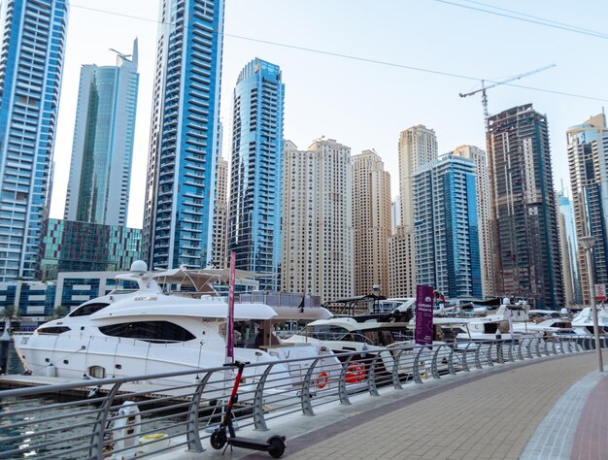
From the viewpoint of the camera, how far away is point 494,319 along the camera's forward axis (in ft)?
123

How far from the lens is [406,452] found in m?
6.04

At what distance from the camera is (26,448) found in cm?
434

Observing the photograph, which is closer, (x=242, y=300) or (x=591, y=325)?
(x=242, y=300)

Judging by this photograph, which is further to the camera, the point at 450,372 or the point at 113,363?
the point at 113,363

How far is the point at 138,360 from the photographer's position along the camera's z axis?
18812mm

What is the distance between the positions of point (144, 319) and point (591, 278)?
16948 mm

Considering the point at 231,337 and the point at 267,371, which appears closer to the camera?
the point at 267,371

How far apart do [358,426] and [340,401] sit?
2.24 metres

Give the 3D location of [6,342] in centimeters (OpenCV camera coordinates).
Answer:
(-1631, 615, 2541)

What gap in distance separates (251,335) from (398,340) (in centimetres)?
1103

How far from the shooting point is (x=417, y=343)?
1727 centimetres

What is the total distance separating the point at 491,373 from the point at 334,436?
10898 mm

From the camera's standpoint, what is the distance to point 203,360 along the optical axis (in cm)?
1772

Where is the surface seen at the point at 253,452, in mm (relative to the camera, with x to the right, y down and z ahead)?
(-675, 2952, 6141)

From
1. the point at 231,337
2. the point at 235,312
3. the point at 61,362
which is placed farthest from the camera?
the point at 61,362

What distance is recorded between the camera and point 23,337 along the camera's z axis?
934 inches

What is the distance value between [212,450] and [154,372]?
12919 millimetres

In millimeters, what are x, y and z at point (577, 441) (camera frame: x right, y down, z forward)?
(3831, 2960, 6496)

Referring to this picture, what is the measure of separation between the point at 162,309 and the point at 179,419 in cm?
448

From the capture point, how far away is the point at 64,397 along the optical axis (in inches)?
800

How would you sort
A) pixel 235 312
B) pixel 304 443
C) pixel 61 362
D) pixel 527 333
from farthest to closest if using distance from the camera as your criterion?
pixel 527 333 > pixel 61 362 > pixel 235 312 > pixel 304 443

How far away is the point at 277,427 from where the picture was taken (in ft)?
25.2
